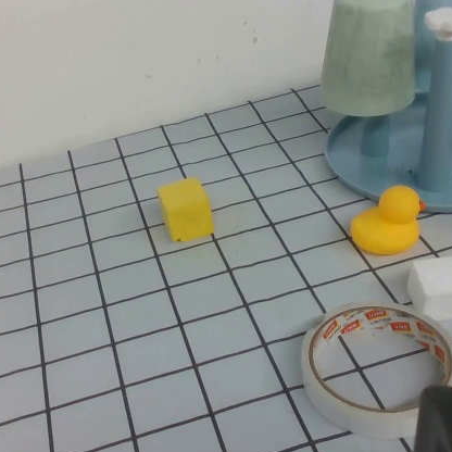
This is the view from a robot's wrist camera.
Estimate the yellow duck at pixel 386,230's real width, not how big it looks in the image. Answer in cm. 3.8 cm
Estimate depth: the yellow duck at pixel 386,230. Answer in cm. 48.6 cm
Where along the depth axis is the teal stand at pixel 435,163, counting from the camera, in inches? 21.2 in
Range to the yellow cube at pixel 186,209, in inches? 20.4 in
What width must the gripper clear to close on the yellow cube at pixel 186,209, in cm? 3.8 cm
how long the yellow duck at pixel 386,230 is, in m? 0.053 m
